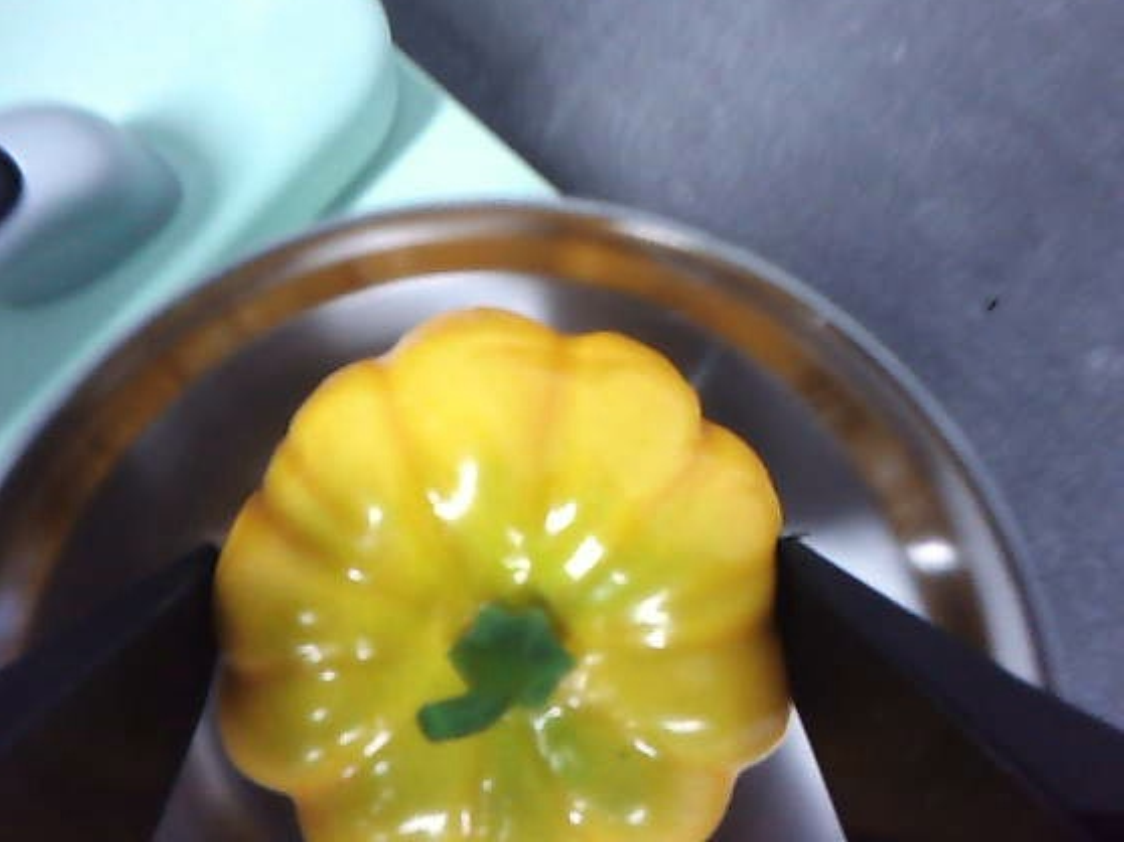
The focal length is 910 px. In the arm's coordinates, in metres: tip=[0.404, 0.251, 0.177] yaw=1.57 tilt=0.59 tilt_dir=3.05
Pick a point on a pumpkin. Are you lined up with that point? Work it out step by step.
Pumpkin: pixel (512, 653)
Where the gripper would land: (502, 573)
Offset right in the image: about 0.000 m
Offset up in the image: about -0.009 m
Image right, in the arm's axes = (cos(yaw), sin(yaw)) = (cos(1.57), sin(1.57)) = (0.001, 1.000)
Image up, in the arm's axes = (-sin(yaw), cos(yaw)) = (-1.000, 0.001)
Move = offset right * image right + offset up * image up = 0.000 * (0.001, 1.000) + (-0.009) * (-1.000, 0.001) = (0.009, 0.000) m
Target = tip + move = (0.404, 0.251) + (0.009, 0.000) = (0.413, 0.251) m
Length of the move = sqrt(0.009^2 + 0.000^2) = 0.009 m
Lined up (within 0.02 m)? 0.009 < 0.02, so yes
